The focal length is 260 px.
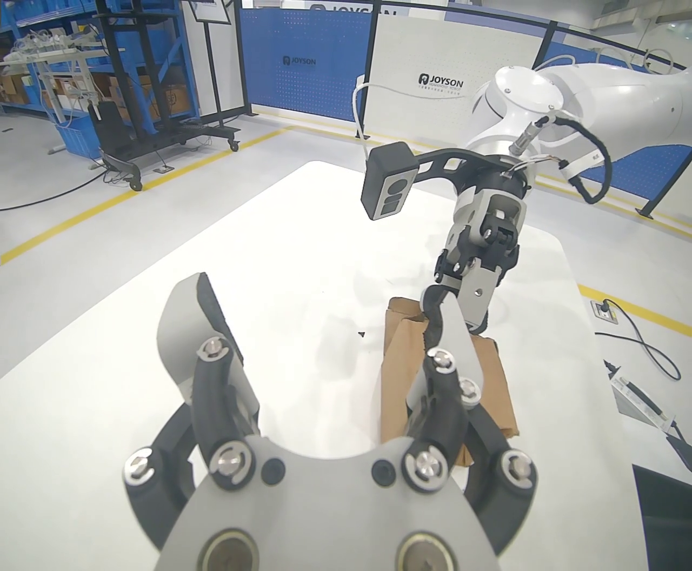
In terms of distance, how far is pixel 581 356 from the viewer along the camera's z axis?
0.319 meters

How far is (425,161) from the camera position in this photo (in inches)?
8.99

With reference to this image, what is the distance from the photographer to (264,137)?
8.704 feet

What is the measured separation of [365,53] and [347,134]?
2.518 ft

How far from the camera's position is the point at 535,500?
20.0cm

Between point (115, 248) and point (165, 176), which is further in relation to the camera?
point (165, 176)

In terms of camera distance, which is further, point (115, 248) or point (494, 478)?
point (115, 248)

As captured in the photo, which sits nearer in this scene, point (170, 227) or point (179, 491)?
point (179, 491)

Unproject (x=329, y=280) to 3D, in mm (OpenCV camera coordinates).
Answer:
(-2, -14, 360)

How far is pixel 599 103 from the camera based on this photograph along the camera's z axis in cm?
22.5

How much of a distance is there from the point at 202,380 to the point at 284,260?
31.5 centimetres

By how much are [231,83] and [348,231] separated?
140.14 inches

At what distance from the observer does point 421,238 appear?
460 mm

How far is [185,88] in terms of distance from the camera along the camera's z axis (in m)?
2.388

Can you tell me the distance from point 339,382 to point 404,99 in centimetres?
310.9

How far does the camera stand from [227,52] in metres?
2.686

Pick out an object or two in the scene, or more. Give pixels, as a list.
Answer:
- brown carton (490,372)

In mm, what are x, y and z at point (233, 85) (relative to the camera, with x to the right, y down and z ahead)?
(-1146, -2413, 2923)
